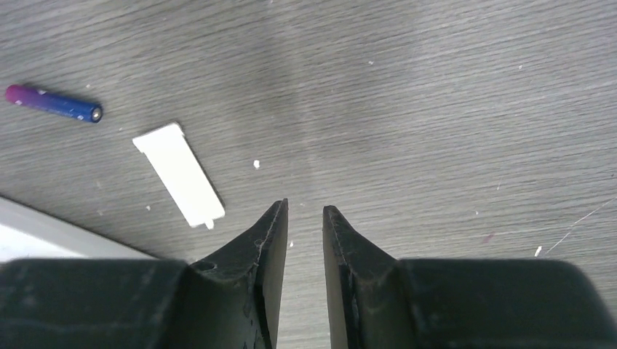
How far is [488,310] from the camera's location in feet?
0.10

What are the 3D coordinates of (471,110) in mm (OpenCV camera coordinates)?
(82, -33, 159)

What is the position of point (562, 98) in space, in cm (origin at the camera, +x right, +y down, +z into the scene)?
(12.5, -3.8, 15.4)

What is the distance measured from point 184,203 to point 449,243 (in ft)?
0.56

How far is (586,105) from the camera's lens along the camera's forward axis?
0.508ft

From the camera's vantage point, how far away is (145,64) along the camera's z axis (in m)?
0.16

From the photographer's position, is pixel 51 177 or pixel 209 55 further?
pixel 51 177

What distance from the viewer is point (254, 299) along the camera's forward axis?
0.231 feet

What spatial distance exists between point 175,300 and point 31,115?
0.663 ft

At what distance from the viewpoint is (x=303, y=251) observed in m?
0.21

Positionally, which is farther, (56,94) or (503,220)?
(503,220)

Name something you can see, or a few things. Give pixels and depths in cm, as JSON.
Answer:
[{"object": "purple battery", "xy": [54, 103], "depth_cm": 16.0}, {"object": "white cover", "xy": [178, 174], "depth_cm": 18.8}]

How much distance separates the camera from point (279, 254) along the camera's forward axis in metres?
0.12

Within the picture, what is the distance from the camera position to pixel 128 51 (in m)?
0.15

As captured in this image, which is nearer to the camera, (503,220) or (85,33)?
(85,33)

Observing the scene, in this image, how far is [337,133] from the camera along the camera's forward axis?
0.17 metres

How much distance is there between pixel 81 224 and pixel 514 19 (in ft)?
0.91

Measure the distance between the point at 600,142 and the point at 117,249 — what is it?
0.965ft
